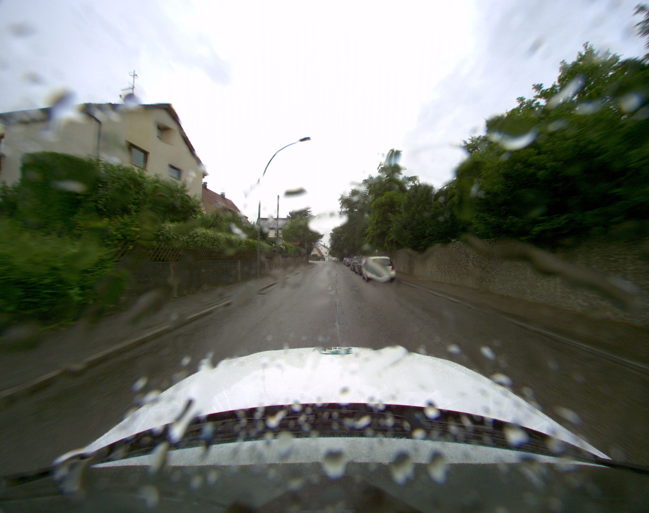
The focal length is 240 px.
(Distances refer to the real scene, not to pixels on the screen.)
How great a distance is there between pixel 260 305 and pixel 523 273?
29.1 feet

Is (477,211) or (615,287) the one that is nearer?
(615,287)

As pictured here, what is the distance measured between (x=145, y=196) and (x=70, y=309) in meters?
4.28

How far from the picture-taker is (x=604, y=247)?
5796mm

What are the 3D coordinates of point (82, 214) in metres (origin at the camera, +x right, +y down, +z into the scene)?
(-7.15, -1.16, 7.04)

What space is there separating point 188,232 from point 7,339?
6292 mm

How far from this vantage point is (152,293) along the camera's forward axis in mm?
7571

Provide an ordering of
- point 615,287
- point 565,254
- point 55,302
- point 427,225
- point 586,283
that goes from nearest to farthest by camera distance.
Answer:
point 55,302 → point 615,287 → point 586,283 → point 565,254 → point 427,225

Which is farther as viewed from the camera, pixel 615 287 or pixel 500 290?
pixel 500 290

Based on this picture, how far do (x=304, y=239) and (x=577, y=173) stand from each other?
47768 mm

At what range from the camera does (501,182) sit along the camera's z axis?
23.0 feet

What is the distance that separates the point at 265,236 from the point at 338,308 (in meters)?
17.3

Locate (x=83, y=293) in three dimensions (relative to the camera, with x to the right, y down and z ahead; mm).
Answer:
(-5532, 848, 5477)

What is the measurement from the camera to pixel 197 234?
10529mm

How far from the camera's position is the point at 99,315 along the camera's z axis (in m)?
5.77

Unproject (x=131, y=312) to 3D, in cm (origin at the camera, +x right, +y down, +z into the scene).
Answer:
(-516, 148, 635)

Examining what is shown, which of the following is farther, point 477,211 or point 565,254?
point 477,211

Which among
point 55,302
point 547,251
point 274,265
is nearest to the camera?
point 55,302

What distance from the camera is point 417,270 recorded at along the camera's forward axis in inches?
731

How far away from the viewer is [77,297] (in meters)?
5.26

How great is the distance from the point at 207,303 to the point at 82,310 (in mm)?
3046

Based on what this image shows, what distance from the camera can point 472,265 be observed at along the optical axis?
11.2m

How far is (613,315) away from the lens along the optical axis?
5.53 meters
